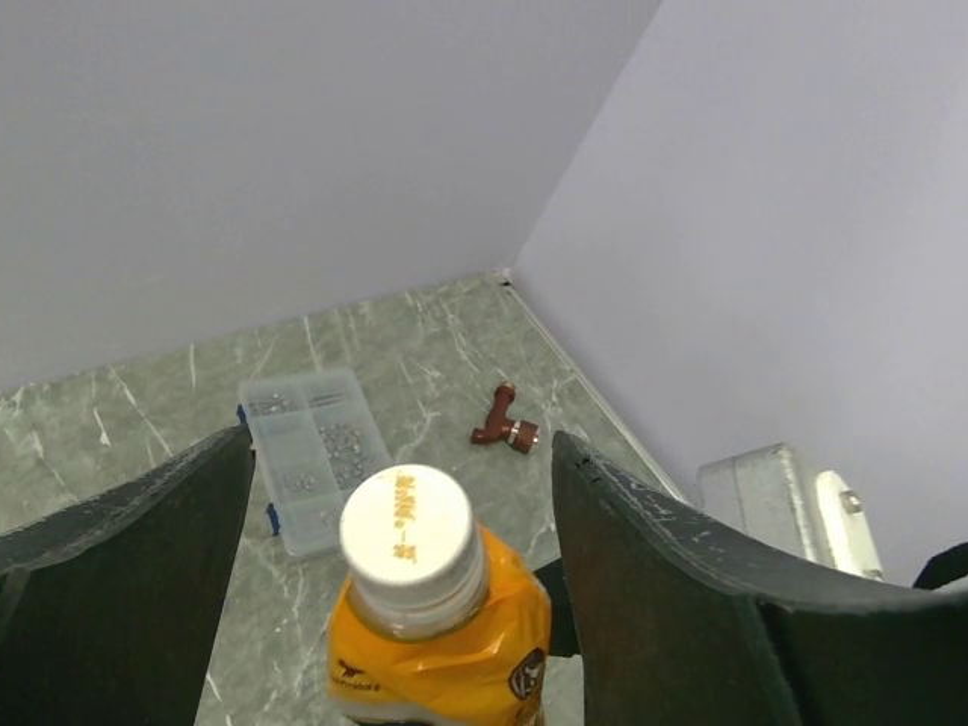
Please find the distance between the bottle and the gripper's fingertips.
0.040 metres
L/R offset to the white cap from the tips?
0.002 metres right
